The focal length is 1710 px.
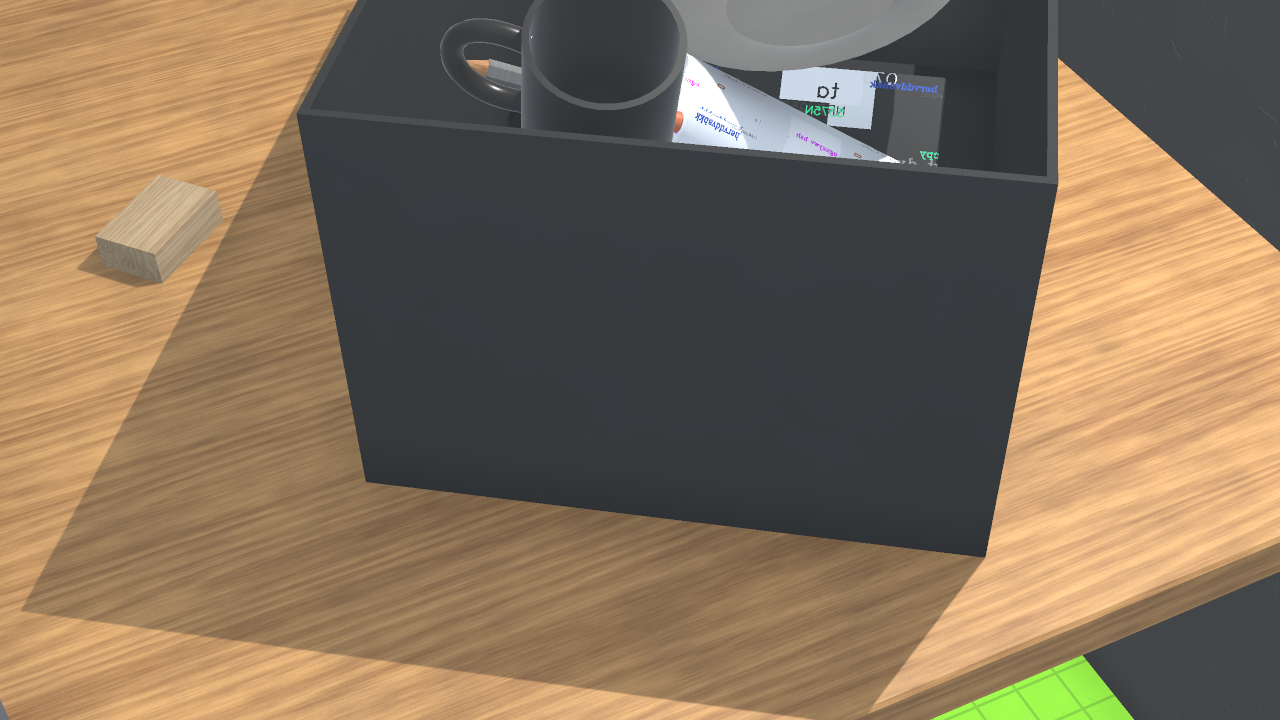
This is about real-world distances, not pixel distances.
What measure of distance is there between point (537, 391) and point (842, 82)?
0.26 m

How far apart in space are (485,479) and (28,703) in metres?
0.23

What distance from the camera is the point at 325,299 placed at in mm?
934

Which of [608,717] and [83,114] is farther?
[83,114]

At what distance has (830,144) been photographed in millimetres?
833

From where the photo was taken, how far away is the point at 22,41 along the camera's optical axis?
112.3cm

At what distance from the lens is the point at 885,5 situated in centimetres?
83.2

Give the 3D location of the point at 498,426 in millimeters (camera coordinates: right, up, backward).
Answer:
(-66, -31, -792)

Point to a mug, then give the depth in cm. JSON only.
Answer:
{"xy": [583, 66], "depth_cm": 76.4}

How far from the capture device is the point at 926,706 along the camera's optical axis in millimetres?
756

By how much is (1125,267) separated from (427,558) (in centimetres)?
42.0

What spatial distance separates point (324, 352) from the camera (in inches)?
35.59

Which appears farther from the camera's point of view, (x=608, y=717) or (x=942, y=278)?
(x=608, y=717)

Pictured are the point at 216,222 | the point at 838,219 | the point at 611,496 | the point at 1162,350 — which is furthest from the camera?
the point at 216,222

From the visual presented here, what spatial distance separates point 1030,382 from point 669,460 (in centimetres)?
21.2

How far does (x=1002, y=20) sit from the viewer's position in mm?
1050

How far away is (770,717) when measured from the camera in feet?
2.41

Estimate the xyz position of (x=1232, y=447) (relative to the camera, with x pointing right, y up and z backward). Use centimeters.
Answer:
(29.3, -4.3, -84.5)
